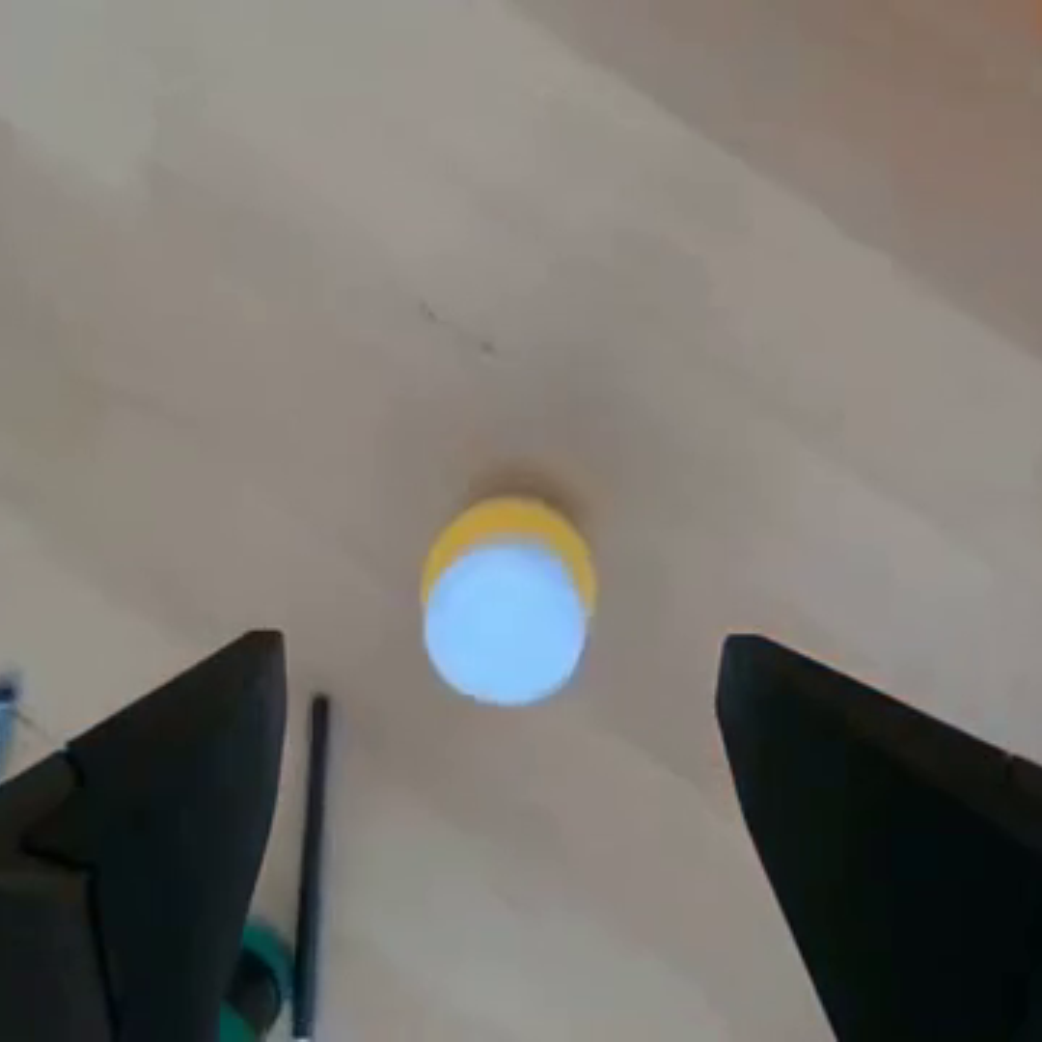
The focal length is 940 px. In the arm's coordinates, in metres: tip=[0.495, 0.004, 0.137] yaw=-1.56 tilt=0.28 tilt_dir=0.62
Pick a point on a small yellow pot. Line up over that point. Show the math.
Small yellow pot: at (510, 603)
Going straight down, the gripper lands at: (534, 589)
Error right in the image ≈ -0.004 m
Error up in the image ≈ -0.003 m
Image right, in the arm's axes = (cos(yaw), sin(yaw)) = (cos(-1.56), sin(-1.56)) = (0.011, -1.000)
Image up, in the arm's axes = (-sin(yaw), cos(yaw)) = (1.000, 0.011)
Move = error right * image right + error up * image up = -0.004 * (0.011, -1.000) + (-0.003) * (1.000, 0.011) = (-0.003, 0.004) m
Goal = tip + move = (0.495, 0.004) + (-0.003, 0.004) = (0.492, 0.008) m
Distance to move = sqrt((-0.003)^2 + 0.004^2) = 0.005 m
Lined up before moving (within 0.02 m)? 0.005 < 0.02, so yes
